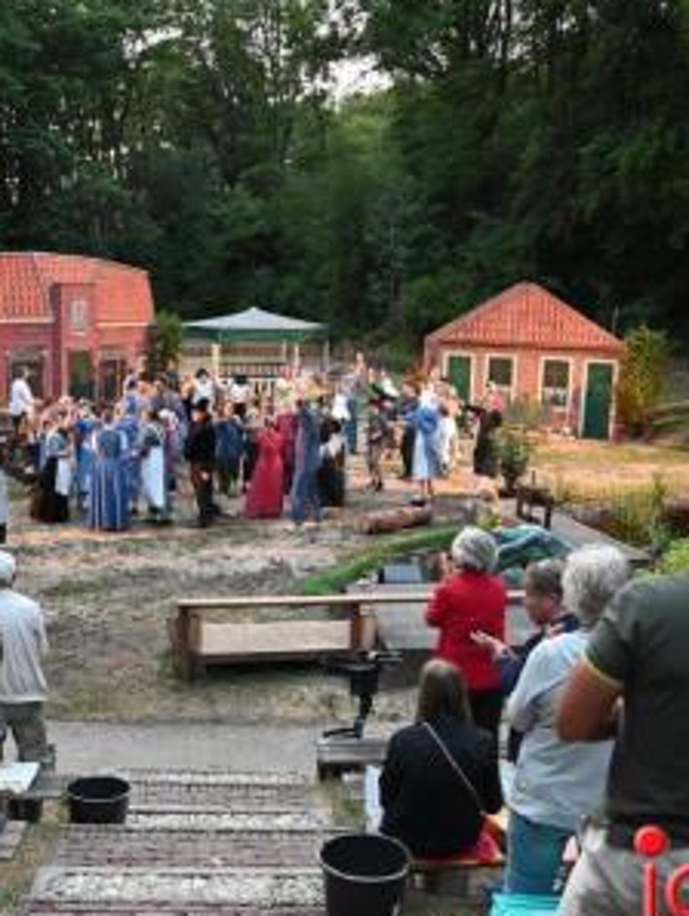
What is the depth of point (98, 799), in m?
6.012
